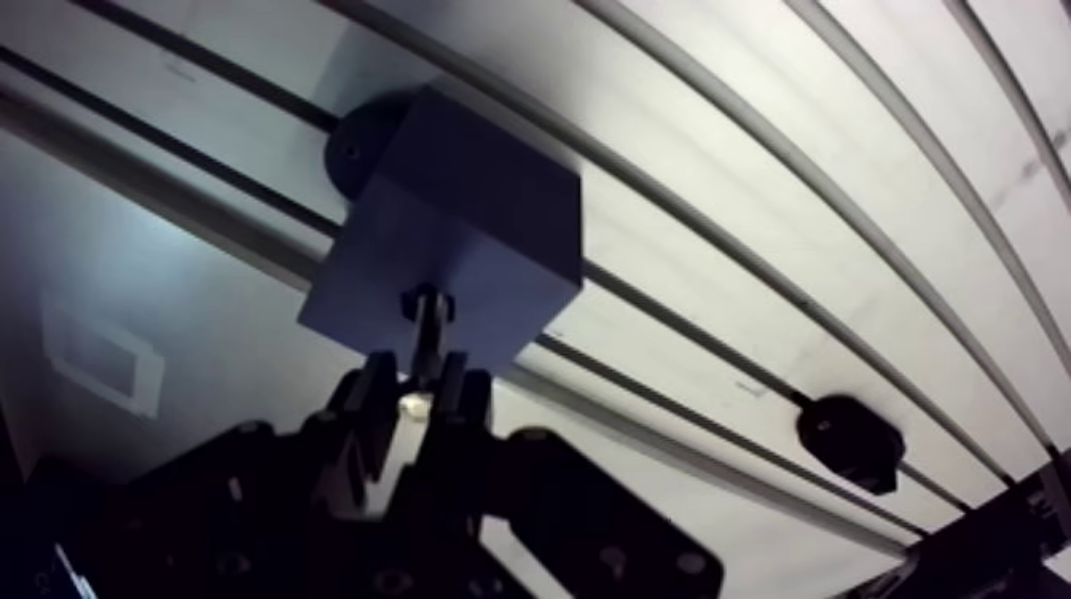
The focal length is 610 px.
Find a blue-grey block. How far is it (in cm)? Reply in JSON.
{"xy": [462, 223], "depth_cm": 18.0}
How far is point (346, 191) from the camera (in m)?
0.242
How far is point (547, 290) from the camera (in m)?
0.196
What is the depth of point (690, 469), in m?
0.369
